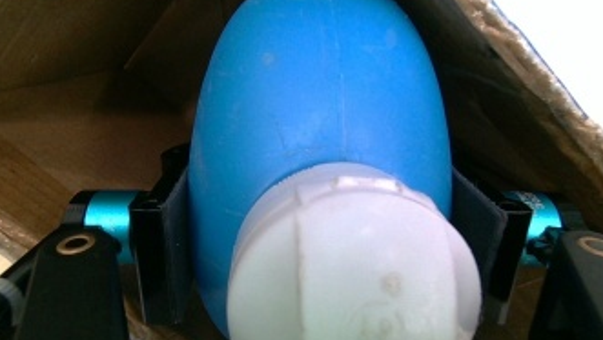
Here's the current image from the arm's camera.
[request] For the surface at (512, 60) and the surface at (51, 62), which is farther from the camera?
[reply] the surface at (51, 62)
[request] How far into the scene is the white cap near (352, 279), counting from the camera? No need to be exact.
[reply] roughly 2 in
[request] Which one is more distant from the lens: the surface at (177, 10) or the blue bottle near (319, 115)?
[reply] the surface at (177, 10)
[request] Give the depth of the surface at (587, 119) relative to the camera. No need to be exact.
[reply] roughly 3 in
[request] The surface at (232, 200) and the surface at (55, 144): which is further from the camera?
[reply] the surface at (55, 144)
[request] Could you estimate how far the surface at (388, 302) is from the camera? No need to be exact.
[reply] roughly 2 in
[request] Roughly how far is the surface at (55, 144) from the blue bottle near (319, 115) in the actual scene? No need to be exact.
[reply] roughly 4 in
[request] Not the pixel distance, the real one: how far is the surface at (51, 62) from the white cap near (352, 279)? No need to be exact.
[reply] roughly 5 in
